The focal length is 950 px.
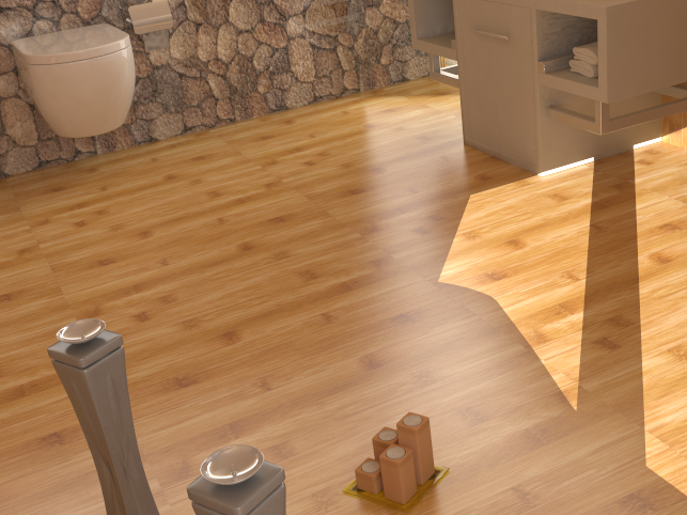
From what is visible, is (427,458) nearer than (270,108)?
Yes

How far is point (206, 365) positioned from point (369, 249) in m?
0.68

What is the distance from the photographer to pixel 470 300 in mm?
2321

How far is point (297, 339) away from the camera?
226 centimetres

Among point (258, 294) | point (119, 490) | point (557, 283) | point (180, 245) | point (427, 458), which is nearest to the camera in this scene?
point (119, 490)

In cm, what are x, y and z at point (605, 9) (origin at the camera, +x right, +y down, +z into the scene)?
(71, -67, 254)

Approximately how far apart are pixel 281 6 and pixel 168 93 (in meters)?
0.60

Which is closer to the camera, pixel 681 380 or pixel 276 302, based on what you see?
pixel 681 380

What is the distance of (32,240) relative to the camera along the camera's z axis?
309 centimetres

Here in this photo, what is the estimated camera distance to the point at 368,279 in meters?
2.51

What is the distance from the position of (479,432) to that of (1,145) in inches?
102

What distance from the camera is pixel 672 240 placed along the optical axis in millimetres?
2482

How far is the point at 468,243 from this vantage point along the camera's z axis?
2639 millimetres

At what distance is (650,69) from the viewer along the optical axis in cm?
267

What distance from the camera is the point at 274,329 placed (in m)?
2.32

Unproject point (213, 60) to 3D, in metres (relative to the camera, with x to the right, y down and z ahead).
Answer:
(-0.54, -0.81, 3.96)

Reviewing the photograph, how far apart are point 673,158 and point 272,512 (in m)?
2.40

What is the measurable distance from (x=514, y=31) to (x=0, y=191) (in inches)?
78.5

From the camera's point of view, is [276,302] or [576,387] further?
[276,302]

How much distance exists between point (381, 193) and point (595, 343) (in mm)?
1179

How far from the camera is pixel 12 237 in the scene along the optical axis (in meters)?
3.14

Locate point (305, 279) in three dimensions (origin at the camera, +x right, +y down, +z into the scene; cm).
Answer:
(-10, 6, 256)

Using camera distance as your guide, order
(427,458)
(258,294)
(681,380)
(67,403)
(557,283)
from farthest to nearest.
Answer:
(258,294)
(557,283)
(67,403)
(681,380)
(427,458)
